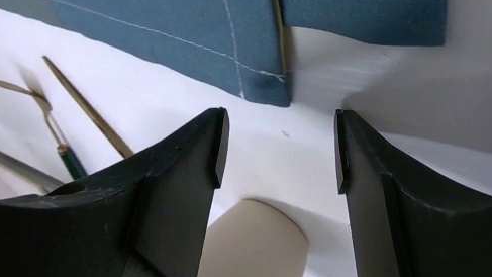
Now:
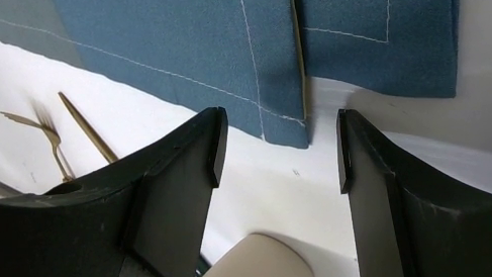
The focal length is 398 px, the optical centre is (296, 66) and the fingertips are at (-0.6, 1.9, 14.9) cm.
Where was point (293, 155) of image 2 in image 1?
[276, 113]
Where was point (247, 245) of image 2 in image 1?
[238, 211]
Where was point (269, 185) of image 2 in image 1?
[257, 147]
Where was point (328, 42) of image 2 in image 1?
out of view
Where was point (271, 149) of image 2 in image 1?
[252, 107]
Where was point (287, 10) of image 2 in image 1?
out of view
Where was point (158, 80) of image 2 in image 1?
[134, 36]
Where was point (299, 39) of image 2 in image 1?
out of view
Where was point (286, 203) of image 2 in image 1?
[276, 166]
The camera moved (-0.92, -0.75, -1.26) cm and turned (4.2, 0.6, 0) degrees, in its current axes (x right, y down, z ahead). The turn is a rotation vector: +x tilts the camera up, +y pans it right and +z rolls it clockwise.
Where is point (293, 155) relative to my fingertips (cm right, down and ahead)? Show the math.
In image 1: (276, 113)
Lens distortion: small
Corrected for the turn = (276, 113) rotated by (-4.2, -0.6, 0) degrees = (272, 143)
Shift in x = 272 - 293 = -21 px
Pixels from centre = 272 - 296 = -24 px
Depth = (focal length * move right - pixels from centre * move ahead) / shift = (398 * (-0.92) - (-24) * (-1.26)) / (-21) = (-366.16 - 30.24) / (-21) = -396.4 / (-21) = 18.9 cm
Right of the camera = (x - centre x) * depth / focal length = (293 - 296) * 18.9 / 398 = -0.1 cm
Down from the camera = (y - centre y) * depth / focal length = (155 - 66) * 18.9 / 398 = 4.2 cm
From the fingertips = (right, down, depth) - fingertips = (-0.1, 4.2, 18.9) - (-0.6, 1.9, 14.9) = (0.5, 2.3, 4.0) cm
Would closing now pinch that exact spot? no
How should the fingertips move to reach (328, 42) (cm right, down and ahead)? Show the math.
In image 1: out of view, so can't triangulate
Depth by eye: about 13.4 cm
Right of the camera = (x - centre x) * depth / focal length = (328 - 296) * 13.4 / 398 = 1.1 cm
Down from the camera = (y - centre y) * depth / focal length = (42 - 66) * 13.4 / 398 = -0.8 cm
From the fingertips = (right, down, depth) - fingertips = (1.1, -0.8, 13.4) - (-0.6, 1.9, 14.9) = (1.7, -2.7, -1.5) cm
Would closing now pinch that exact spot? no
